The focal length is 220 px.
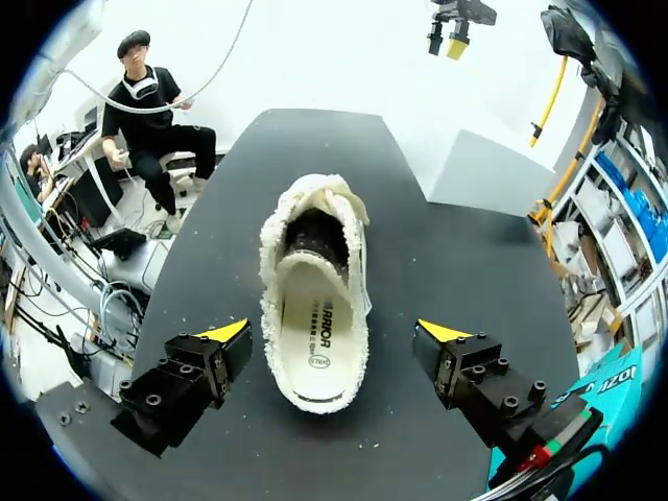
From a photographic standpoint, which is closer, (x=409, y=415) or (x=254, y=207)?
(x=409, y=415)

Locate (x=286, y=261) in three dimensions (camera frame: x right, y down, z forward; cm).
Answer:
(-3.4, 0.9, 15.2)

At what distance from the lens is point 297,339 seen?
0.558 ft

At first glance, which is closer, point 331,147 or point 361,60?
point 331,147

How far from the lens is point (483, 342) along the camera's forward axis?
67 millimetres

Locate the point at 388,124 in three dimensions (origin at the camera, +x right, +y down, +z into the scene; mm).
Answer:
(142, -329, 512)

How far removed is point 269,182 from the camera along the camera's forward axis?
1.090 feet

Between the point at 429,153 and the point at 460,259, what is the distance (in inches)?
7.11

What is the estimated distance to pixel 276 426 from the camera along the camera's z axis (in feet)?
0.46

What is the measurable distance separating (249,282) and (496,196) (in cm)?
42.6

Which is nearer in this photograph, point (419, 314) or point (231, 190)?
point (419, 314)

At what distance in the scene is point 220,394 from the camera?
68mm

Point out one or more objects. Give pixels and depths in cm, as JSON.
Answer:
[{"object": "shoe", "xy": [312, 303], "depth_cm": 19.1}]

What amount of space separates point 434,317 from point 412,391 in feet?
0.28

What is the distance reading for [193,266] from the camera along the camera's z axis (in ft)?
0.75

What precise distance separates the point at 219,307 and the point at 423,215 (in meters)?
0.30

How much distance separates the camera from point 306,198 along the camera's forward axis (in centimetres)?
19.5

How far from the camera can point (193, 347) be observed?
0.221 ft
